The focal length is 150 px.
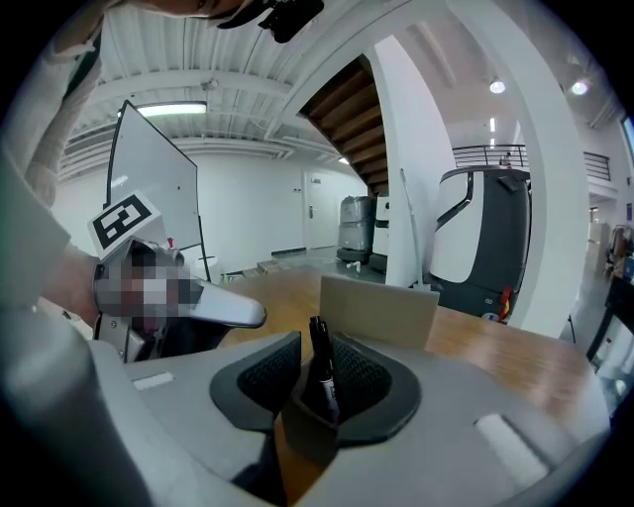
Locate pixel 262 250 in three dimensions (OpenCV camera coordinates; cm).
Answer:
(-118.1, -14.7, 311.9)

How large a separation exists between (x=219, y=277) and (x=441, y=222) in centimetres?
307.2

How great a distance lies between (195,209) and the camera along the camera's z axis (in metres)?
1.288

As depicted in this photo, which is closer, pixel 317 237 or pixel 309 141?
pixel 309 141

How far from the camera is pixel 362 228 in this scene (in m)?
2.127

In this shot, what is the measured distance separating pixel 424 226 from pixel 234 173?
3.218 meters

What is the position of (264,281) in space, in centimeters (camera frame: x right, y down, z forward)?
(-20.1, 9.4, 54.9)

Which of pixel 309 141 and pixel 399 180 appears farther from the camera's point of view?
pixel 309 141

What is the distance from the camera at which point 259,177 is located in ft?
9.140

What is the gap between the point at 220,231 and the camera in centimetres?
260.2

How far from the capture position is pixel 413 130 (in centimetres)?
89.1

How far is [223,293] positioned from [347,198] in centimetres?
237.1

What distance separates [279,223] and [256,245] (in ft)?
2.301

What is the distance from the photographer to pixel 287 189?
315.0 cm

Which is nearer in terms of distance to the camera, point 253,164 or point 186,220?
point 186,220

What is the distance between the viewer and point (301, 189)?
330.8 cm

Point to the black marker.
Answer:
[321, 349]

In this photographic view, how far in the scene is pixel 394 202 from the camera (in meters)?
0.926
